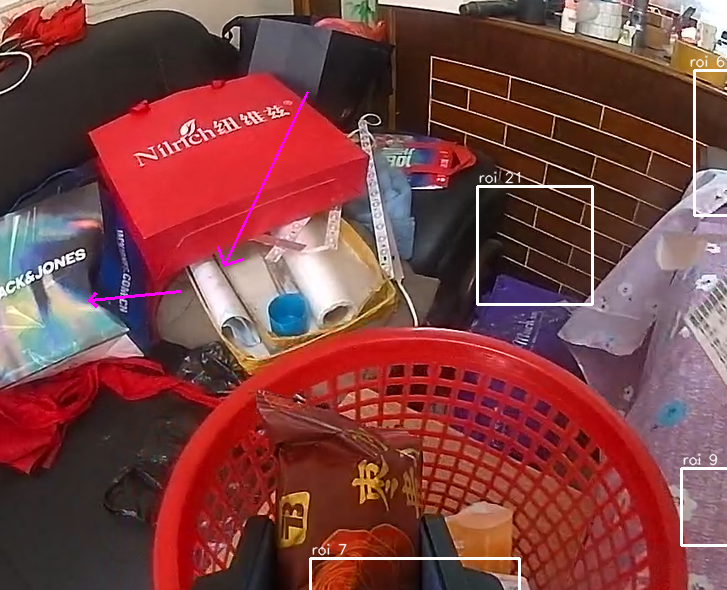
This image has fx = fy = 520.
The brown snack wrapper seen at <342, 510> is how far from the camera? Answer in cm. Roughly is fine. About 10 cm.
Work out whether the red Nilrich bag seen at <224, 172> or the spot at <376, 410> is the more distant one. the red Nilrich bag seen at <224, 172>
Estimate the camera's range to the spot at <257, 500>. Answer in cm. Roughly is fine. About 22 cm.
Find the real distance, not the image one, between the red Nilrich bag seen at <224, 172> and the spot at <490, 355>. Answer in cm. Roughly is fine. 57 cm
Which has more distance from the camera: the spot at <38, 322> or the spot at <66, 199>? The spot at <66, 199>, by depth.
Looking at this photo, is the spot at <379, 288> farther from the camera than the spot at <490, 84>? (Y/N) N
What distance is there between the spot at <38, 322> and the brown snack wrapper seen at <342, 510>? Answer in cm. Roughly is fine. Somewhere around 69 cm.
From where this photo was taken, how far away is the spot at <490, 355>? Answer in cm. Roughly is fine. The spot at <490, 355> sits about 24 cm away.
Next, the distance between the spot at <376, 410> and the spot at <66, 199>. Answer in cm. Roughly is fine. About 69 cm.
